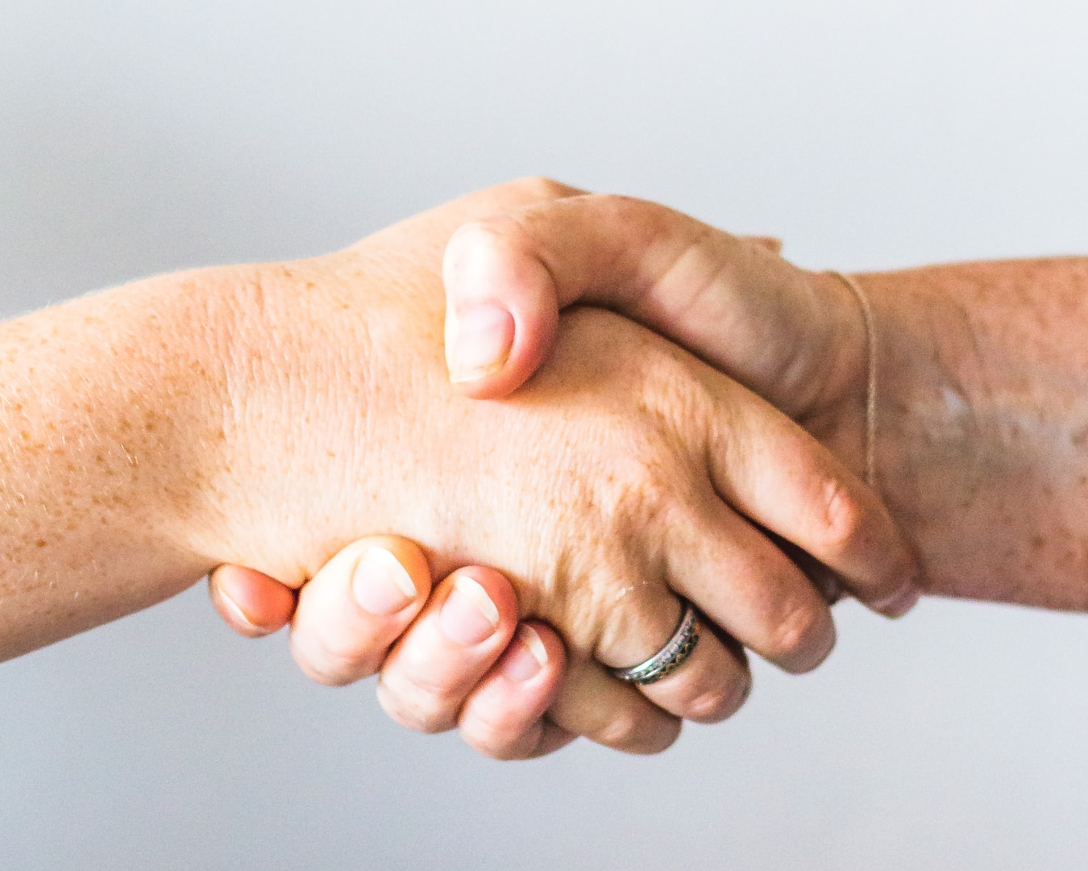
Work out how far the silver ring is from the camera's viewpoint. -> 0.301 m
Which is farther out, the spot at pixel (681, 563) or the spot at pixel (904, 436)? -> the spot at pixel (904, 436)
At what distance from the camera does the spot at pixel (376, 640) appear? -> 0.288 m
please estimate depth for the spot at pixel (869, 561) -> 0.310 m
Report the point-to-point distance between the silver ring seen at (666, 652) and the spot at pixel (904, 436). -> 0.083 m
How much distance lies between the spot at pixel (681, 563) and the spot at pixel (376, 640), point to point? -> 0.060 m
